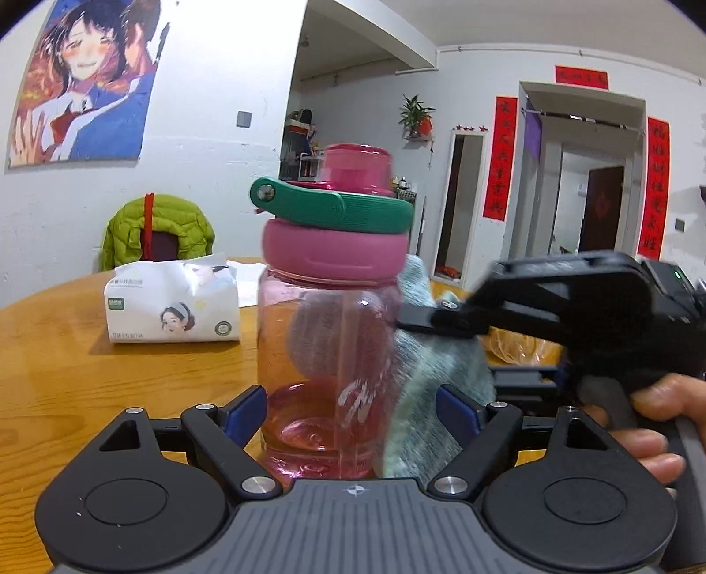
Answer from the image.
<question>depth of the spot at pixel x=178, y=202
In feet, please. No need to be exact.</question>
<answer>4 feet</answer>
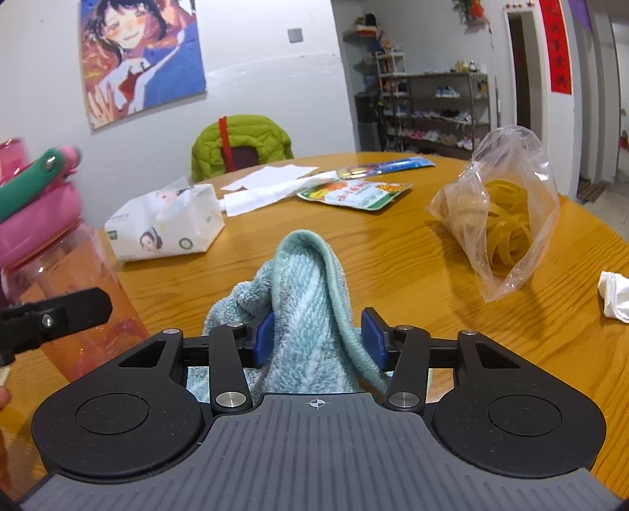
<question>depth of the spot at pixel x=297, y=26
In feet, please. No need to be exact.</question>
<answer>4 feet</answer>
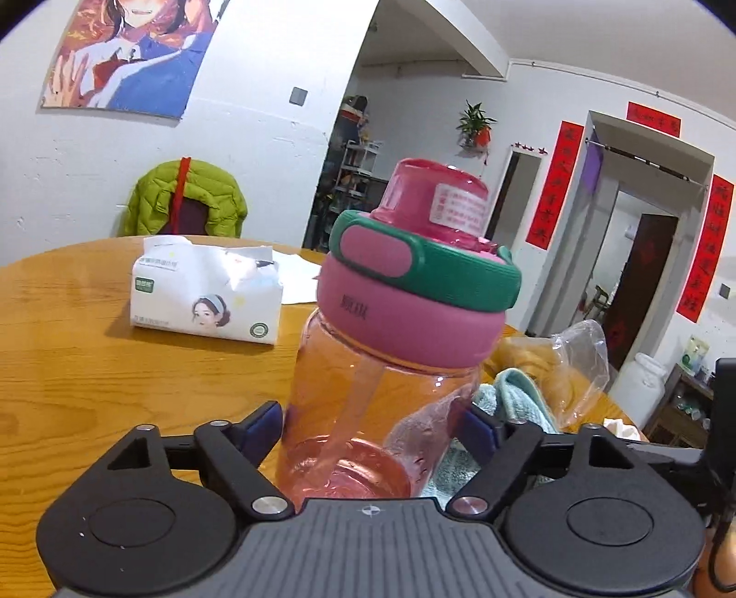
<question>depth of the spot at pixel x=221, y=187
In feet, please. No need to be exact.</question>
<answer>4 feet</answer>
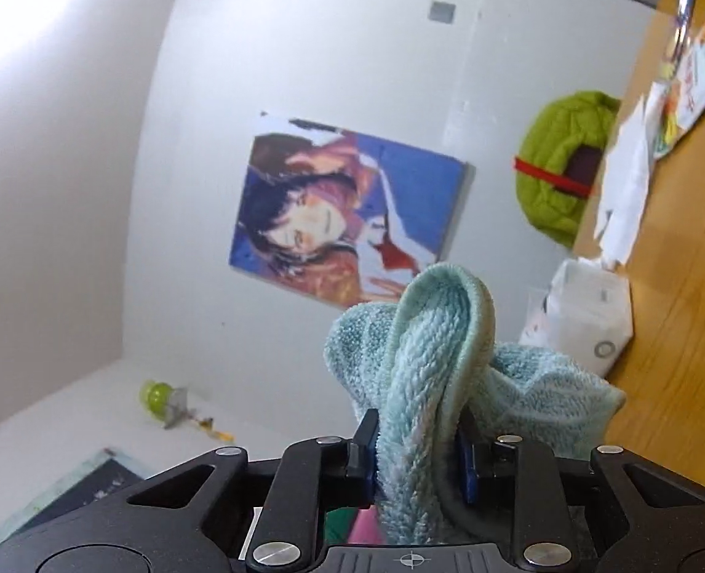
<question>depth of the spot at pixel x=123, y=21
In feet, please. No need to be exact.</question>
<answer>5 feet</answer>
